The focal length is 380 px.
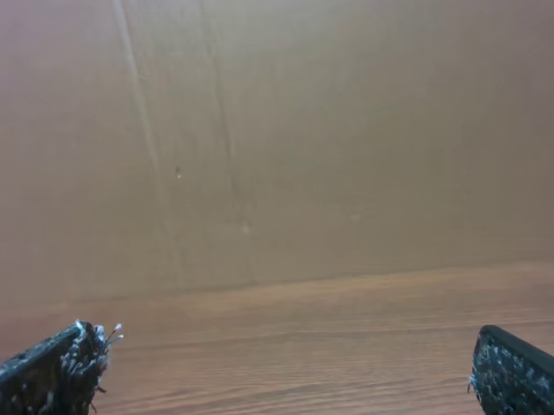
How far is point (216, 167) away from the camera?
0.645 m

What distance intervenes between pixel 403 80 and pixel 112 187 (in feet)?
1.728

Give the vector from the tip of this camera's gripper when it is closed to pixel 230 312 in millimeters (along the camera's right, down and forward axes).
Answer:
(-80, 138, 522)

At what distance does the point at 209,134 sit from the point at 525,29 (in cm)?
49.8

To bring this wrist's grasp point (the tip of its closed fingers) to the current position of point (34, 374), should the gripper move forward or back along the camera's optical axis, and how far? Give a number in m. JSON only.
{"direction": "back", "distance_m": 0.024}

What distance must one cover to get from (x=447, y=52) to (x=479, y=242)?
1.020 feet

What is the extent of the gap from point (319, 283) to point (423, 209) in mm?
218

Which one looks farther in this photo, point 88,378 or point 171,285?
point 171,285

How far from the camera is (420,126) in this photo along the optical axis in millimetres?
574

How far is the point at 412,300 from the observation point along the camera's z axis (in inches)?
21.90

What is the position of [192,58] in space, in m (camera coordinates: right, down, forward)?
(-0.134, -0.238, 0.599)

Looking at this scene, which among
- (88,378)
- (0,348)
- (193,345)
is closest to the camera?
(88,378)

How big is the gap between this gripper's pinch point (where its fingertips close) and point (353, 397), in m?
0.360

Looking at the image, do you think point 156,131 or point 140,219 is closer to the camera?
point 156,131

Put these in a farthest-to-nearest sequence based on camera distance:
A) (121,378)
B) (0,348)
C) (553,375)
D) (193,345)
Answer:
(0,348) > (193,345) > (121,378) > (553,375)

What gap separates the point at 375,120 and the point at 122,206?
46.8 centimetres

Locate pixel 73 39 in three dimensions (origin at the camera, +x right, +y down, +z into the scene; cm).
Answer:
(-33.1, -27.3, 61.8)

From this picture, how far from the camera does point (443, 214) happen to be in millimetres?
609

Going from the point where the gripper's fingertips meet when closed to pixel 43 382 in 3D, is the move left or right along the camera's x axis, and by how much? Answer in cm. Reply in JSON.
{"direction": "left", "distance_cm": 4.9}

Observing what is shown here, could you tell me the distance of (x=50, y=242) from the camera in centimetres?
73.7

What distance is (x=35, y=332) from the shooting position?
674 millimetres

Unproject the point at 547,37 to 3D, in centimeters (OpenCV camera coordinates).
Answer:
(38.4, -24.2, 50.9)

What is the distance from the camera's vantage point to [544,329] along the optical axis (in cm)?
44.2

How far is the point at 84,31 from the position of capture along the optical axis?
2.007ft

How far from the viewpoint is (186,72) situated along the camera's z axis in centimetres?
60.7

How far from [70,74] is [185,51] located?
204mm
